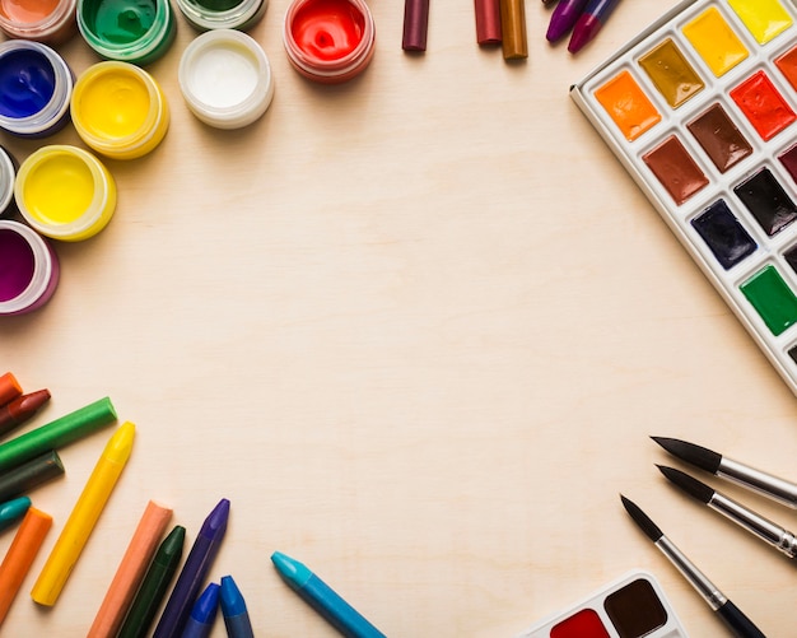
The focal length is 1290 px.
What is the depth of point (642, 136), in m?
0.48
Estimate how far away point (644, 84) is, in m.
0.48
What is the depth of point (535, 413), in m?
0.48
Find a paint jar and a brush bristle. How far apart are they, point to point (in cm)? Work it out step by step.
Paint jar: pixel (65, 192), depth ≈ 48.1 cm
Brush bristle: pixel (691, 453), depth ≈ 47.3 cm
Difference in the image plane ≈ 25.0 cm
Depth difference = 48.1 − 47.3 = 0.8 cm
Total distance = √(difference in the image plane² + depth difference²) = √(25.0² + 0.8²) = 25.0 cm
